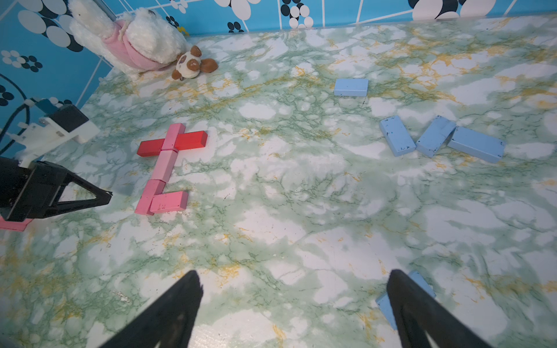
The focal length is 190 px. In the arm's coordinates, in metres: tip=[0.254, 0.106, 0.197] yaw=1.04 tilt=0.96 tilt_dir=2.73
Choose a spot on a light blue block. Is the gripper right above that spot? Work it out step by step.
Light blue block: pixel (480, 145)
Going straight down, the gripper lands at: (314, 281)
Offset right in the picture ≈ 0.243 m
Offset up in the picture ≈ 0.160 m
Picture right, in the arm's axes = (cos(yaw), sin(yaw)) = (cos(1.04), sin(1.04)) = (0.506, 0.862)
Picture up, in the arm's axes = (-sin(yaw), cos(yaw)) = (-0.862, 0.506)
Move = offset right × picture right + offset up × picture up = 0.243 × (0.506, 0.862) + 0.160 × (-0.862, 0.506) = (-0.015, 0.290) m
New position = tip + move = (0.254, 0.106) + (-0.015, 0.290) = (0.239, 0.396) m
Distance to move = √((-0.015)² + 0.290²) = 0.290 m
Lined up (within 0.02 m)? 0.290 ≥ 0.02, so no
